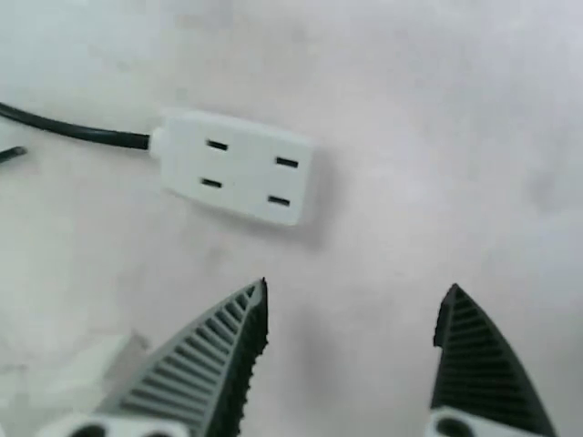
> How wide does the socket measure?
2.8 centimeters
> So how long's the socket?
5.0 centimeters
